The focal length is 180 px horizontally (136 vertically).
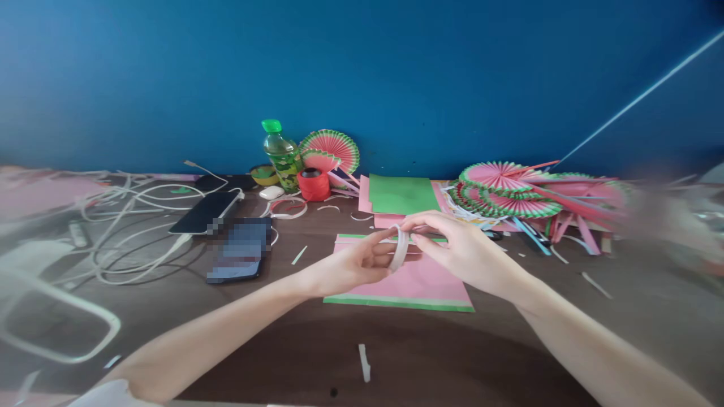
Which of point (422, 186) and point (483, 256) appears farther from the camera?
point (422, 186)

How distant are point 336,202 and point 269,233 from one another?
0.545 feet

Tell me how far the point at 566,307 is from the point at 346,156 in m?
0.41

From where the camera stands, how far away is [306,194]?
41.0 centimetres

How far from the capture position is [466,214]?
39.6cm

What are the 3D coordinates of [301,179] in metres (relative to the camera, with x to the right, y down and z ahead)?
(-0.116, -0.073, 0.387)

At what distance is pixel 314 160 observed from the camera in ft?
1.32

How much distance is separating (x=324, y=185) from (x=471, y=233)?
1.027ft

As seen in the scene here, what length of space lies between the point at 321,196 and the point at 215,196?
0.24 meters

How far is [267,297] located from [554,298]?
0.806 ft

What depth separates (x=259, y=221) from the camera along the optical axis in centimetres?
37.5

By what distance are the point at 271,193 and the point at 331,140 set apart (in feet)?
0.71

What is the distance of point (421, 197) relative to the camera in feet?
1.44

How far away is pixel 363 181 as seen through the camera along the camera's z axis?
436mm

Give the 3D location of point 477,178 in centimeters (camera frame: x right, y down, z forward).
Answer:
(26.5, -7.7, 39.2)

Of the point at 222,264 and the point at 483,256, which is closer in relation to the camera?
the point at 483,256

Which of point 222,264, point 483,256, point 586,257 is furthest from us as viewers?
point 586,257

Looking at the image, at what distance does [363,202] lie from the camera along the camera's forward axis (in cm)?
38.7

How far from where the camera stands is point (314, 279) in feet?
0.57

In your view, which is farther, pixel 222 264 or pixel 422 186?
pixel 422 186

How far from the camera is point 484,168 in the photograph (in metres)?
0.41

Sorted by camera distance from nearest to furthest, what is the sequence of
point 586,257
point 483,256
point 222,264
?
1. point 483,256
2. point 222,264
3. point 586,257

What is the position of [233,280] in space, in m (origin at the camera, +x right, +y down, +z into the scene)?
(-0.191, 0.157, 0.281)
